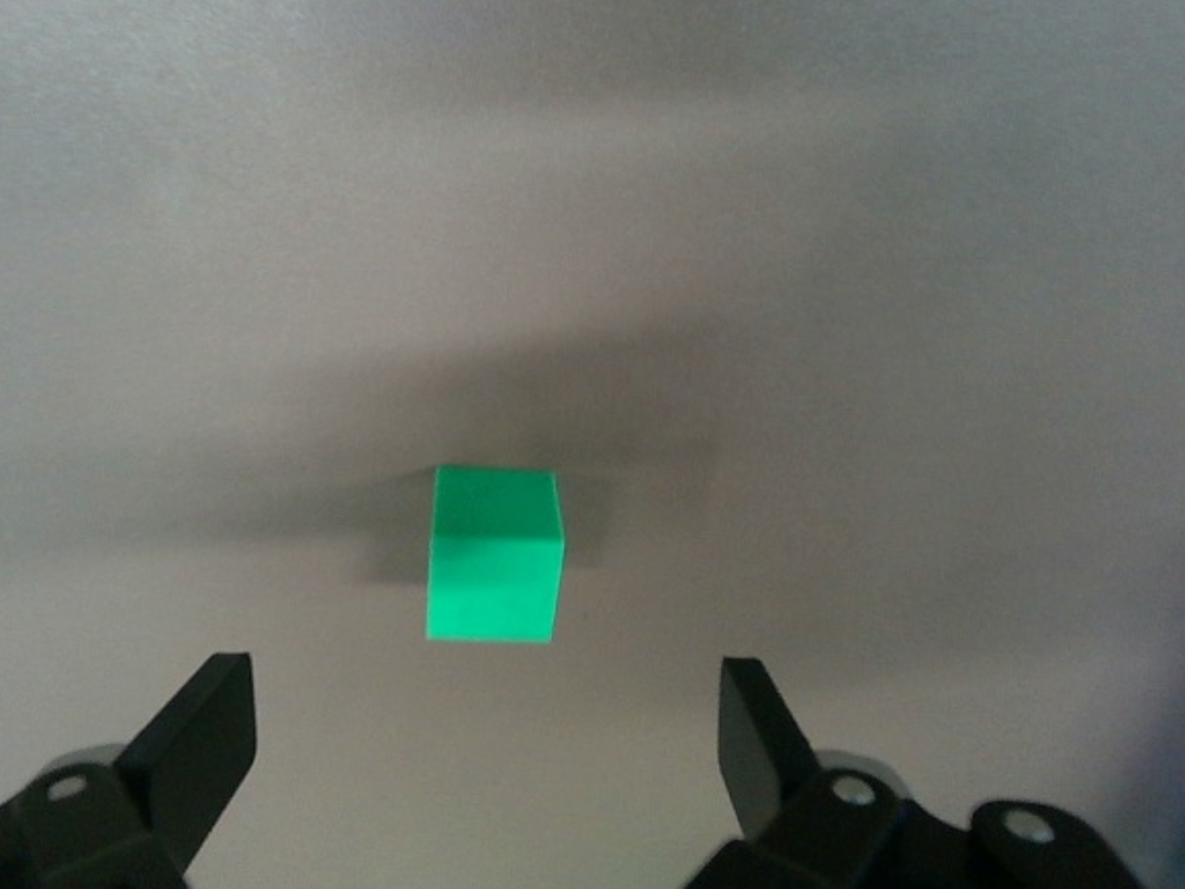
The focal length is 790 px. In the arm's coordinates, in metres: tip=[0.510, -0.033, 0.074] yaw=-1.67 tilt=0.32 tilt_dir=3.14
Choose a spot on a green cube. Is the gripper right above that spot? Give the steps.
Green cube: at (497, 520)
Where the gripper would land: (489, 632)
Offset right in the image ≈ 0.003 m
Offset up in the image ≈ 0.025 m
Image right, in the arm's axes = (cos(yaw), sin(yaw)) = (cos(-1.67), sin(-1.67)) = (-0.099, -0.995)
Image up, in the arm's axes = (-sin(yaw), cos(yaw)) = (0.995, -0.099)
Move = offset right * image right + offset up * image up = 0.003 * (-0.099, -0.995) + 0.025 * (0.995, -0.099) = (0.025, -0.005) m
New position = tip + move = (0.510, -0.033) + (0.025, -0.005) = (0.535, -0.038) m
Distance to move = sqrt(0.025^2 + (-0.005)^2) = 0.025 m
Lined up (within 0.02 m)? 0.025 >= 0.02, so no
